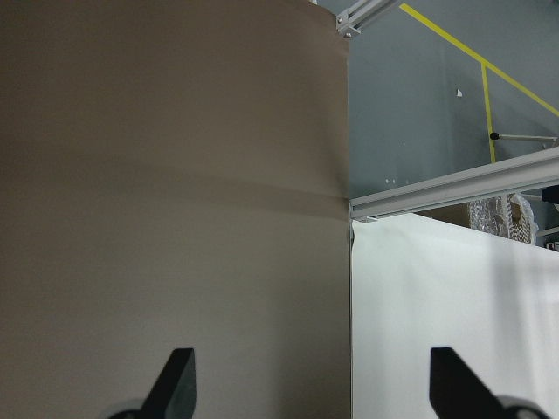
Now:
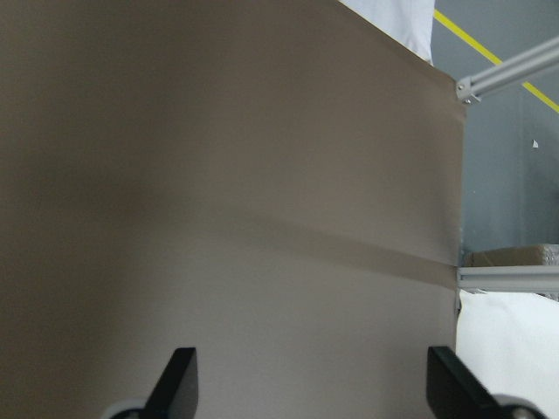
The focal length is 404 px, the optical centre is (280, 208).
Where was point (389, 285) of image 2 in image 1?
[272, 219]
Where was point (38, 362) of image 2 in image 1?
out of view
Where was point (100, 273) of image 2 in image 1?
out of view
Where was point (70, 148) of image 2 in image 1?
out of view
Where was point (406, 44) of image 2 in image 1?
out of view
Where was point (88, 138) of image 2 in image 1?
out of view
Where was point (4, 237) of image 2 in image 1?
out of view
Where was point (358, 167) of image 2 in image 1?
[229, 103]
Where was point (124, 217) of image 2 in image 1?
out of view
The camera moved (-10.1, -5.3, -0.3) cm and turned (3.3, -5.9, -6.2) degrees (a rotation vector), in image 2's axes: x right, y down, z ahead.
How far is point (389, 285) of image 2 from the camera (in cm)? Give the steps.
Same point in image 1: (272, 219)
Lens distortion: small
Corrected for the turn = (272, 219) rotated by (-3.3, 5.9, 6.2) degrees = (311, 244)
Shift in x = 311 - 389 = -78 px
Pixels from centre = 311 - 280 = 31 px
Depth = (focal length · move right - pixels from centre · move ahead) / shift = (404 · (-10.1) - 31 · (-0.3)) / (-78) = (-4080.4 - (-9.3)) / (-78) = -4071.1 / (-78) = 52.2 cm
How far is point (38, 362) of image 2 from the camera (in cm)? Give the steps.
Same point in image 1: out of view, so can't triangulate
Estimated depth ≈ 30.3 cm
